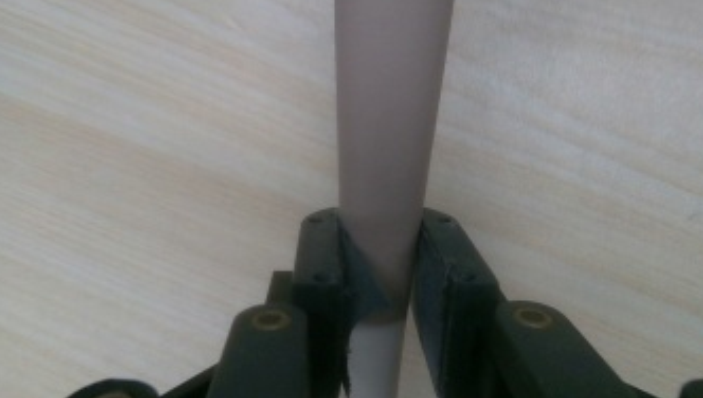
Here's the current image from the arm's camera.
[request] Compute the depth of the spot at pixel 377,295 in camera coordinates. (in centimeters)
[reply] about 9.1 cm
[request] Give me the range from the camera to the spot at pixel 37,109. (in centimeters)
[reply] about 15.6 cm
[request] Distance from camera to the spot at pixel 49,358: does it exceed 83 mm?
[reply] yes
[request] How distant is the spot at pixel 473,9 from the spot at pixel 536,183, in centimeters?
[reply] about 5.4 cm
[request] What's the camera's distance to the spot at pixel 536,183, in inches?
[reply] about 5.5 in
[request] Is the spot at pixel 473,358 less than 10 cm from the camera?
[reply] yes
